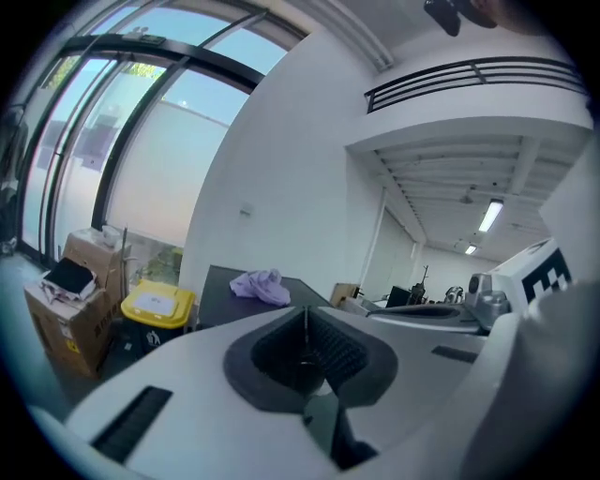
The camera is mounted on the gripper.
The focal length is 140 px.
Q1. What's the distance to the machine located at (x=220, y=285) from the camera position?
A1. About 1.7 feet.

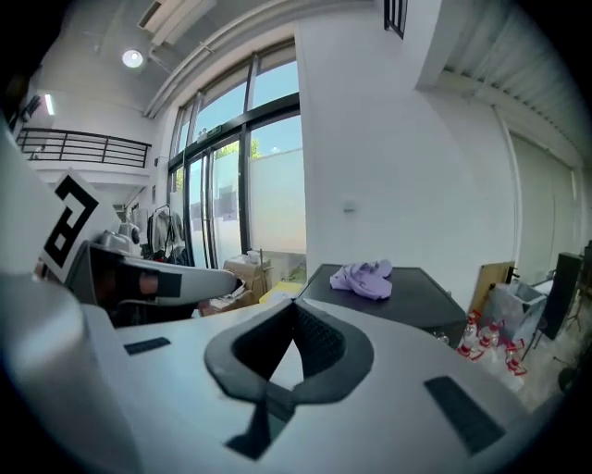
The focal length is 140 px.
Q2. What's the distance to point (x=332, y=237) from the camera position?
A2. About 3.8 feet.

